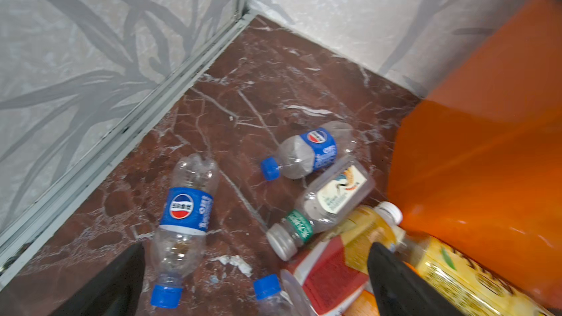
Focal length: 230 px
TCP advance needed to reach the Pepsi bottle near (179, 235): 12cm.
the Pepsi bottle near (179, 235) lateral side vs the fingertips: Left.
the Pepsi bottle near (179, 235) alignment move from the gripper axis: Left: 8cm, then down: 12cm.
